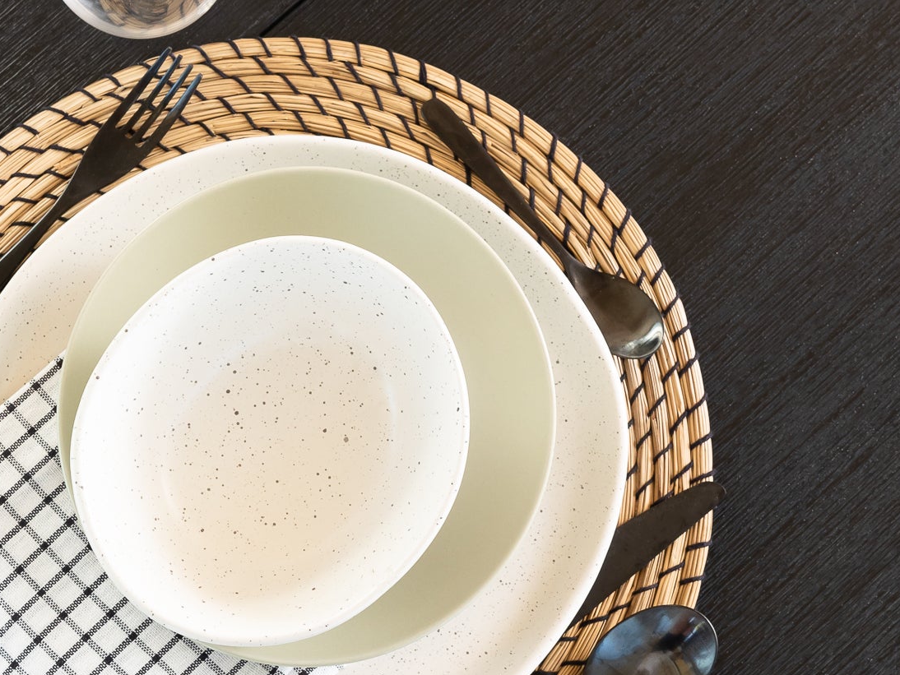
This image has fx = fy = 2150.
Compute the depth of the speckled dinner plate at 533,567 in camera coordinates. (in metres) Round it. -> 0.87 m
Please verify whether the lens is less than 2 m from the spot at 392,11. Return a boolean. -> True
